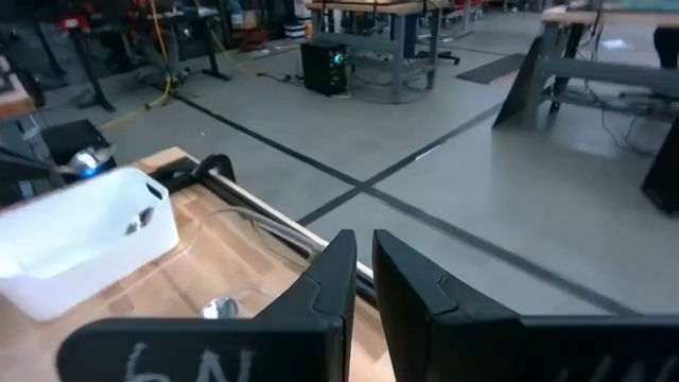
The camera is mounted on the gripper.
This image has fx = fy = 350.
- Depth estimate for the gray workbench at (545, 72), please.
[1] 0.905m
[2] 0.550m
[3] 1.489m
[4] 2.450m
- 4
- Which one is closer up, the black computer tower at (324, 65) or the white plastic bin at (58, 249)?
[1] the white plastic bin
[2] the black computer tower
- 1
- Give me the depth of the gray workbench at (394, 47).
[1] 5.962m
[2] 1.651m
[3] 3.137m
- 3
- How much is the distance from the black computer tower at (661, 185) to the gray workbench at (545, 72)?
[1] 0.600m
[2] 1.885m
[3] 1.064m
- 3
